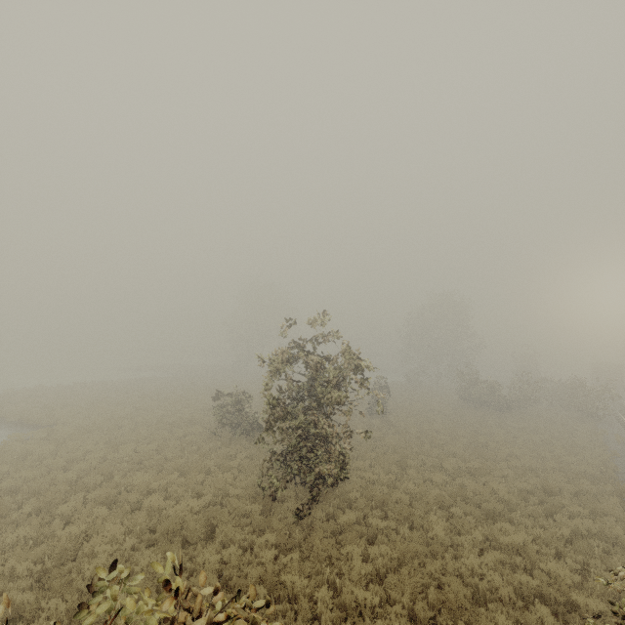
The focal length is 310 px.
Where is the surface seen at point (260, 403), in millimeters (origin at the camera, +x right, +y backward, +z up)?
(-4799, -28703, -8387)

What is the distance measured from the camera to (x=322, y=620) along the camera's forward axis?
261 inches

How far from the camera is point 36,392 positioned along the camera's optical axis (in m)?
29.6

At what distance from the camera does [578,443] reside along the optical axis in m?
20.6

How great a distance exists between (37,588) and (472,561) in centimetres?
1095

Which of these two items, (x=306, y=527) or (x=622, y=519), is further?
(x=622, y=519)

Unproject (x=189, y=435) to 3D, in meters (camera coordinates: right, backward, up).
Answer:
(-7.44, -18.97, -7.44)

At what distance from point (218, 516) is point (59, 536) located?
4207mm

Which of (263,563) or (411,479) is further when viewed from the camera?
(411,479)

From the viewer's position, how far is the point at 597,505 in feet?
38.7

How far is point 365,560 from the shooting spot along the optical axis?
8.98m

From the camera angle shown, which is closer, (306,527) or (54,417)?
(306,527)

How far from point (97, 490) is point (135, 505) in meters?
1.79

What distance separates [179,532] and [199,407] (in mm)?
17207

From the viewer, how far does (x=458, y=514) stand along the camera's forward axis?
11258mm

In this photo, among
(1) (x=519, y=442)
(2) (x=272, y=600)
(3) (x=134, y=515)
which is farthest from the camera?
(1) (x=519, y=442)

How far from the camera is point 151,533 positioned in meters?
9.26

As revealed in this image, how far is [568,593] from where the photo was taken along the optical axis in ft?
25.7

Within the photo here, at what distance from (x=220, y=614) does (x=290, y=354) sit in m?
7.49

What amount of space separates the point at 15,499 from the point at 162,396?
64.8 ft

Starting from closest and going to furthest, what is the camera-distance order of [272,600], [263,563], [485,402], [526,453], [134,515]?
[272,600]
[263,563]
[134,515]
[526,453]
[485,402]
